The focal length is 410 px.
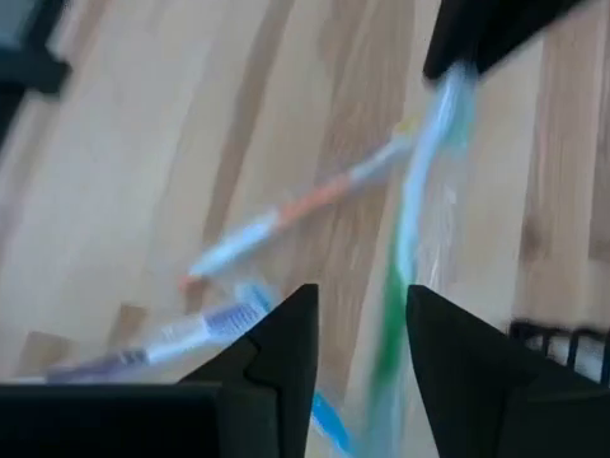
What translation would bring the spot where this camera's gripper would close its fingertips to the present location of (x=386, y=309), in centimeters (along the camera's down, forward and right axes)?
(2.8, 12.9, 3.2)

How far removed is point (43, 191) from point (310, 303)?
0.742ft

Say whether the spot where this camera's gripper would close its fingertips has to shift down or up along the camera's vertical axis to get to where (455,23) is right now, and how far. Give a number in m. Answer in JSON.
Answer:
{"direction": "up", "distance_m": 0.083}

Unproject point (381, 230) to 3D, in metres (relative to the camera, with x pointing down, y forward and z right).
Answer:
(0.001, 0.248, 0.047)

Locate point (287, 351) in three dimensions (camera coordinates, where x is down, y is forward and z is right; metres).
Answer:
(0.021, 0.070, -0.003)

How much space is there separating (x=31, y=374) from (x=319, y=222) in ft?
0.585

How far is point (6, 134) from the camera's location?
10.19 inches

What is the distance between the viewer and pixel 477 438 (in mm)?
65

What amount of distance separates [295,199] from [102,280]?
0.394 feet

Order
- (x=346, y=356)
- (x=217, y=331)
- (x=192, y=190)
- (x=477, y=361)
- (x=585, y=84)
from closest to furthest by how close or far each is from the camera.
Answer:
(x=477, y=361)
(x=217, y=331)
(x=346, y=356)
(x=192, y=190)
(x=585, y=84)

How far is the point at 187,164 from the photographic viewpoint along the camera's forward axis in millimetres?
256

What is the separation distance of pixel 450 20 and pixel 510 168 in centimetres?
15.9

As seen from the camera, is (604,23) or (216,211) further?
(604,23)

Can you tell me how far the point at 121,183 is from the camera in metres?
0.253

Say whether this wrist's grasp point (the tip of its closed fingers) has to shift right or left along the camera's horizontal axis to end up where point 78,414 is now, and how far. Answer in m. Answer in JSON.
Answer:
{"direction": "left", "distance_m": 0.035}

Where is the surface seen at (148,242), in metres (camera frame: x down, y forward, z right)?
(0.008, 0.245, -0.091)

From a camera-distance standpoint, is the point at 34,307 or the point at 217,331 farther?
the point at 34,307

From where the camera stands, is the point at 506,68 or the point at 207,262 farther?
the point at 506,68

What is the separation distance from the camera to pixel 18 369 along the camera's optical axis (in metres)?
0.228

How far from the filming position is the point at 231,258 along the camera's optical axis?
0.239m

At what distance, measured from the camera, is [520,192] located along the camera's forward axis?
0.255 meters

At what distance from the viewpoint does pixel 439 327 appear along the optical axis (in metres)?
0.079

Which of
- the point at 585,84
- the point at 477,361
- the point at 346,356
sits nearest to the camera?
the point at 477,361

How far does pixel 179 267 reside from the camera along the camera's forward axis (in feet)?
0.793

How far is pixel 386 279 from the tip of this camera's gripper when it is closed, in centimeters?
13.8

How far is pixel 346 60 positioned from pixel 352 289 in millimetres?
152

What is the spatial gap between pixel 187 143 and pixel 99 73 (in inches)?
2.98
